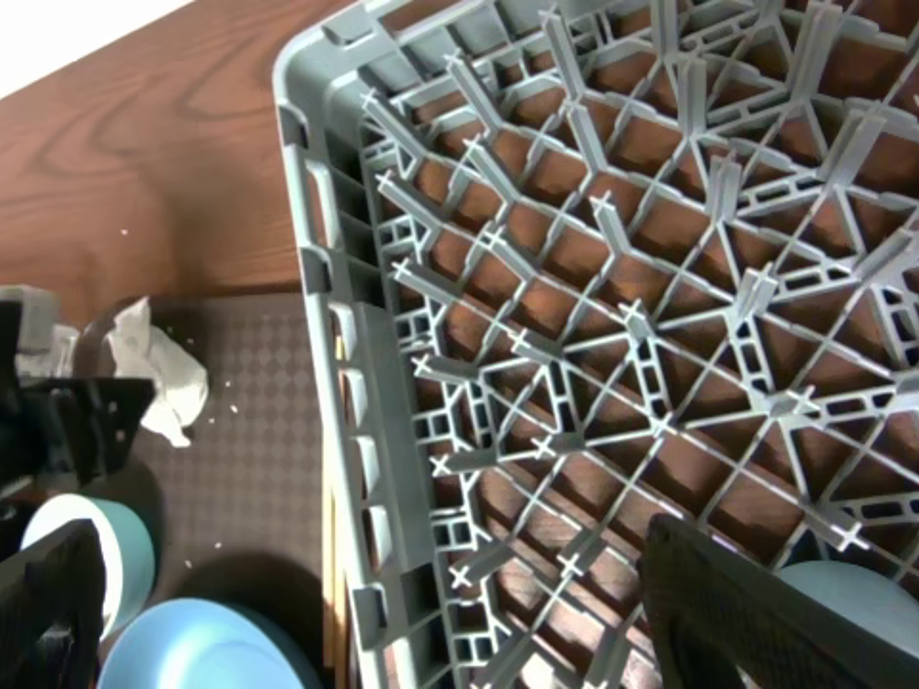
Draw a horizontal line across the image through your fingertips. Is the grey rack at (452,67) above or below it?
above
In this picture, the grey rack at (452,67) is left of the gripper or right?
right
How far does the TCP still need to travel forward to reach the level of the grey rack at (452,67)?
approx. 30.1 centimeters
